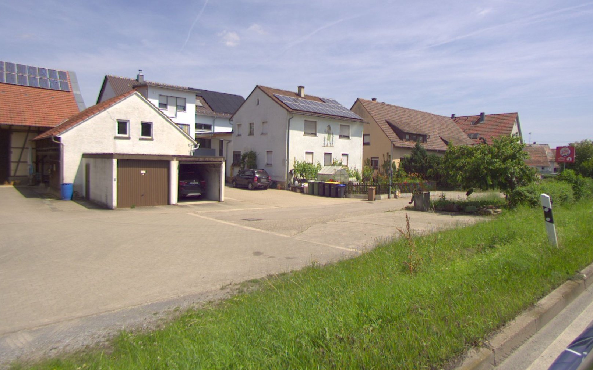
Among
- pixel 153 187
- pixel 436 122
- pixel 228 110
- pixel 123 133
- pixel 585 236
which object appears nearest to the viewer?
pixel 585 236

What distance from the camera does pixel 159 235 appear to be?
10.5m

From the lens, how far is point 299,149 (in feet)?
106

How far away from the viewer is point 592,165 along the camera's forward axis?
37.8 meters

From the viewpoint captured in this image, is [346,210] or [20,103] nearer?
[346,210]

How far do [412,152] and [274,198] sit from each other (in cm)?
2107

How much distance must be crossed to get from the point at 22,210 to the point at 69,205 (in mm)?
2080

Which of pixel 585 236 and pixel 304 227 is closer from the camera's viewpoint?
pixel 585 236

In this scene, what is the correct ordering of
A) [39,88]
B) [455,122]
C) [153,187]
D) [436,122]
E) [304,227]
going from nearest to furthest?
[304,227], [153,187], [39,88], [436,122], [455,122]

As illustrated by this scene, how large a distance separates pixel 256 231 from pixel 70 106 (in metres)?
28.0

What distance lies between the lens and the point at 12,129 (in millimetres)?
28033

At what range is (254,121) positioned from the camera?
34696 mm

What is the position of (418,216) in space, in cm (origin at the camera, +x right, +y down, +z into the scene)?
(536, 132, 1637)

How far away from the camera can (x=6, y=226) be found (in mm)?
11620

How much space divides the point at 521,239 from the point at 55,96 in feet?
118

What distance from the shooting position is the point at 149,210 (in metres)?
16.5

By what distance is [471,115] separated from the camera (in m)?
72.3

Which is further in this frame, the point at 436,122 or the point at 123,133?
the point at 436,122

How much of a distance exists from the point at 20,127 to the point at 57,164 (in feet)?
39.0

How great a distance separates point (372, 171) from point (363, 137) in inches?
140

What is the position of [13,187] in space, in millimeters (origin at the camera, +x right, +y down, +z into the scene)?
(-21081, 165, 26485)

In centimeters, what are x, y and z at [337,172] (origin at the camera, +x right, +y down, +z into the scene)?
(333, -97, 2987)

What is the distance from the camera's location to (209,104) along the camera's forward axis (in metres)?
41.0
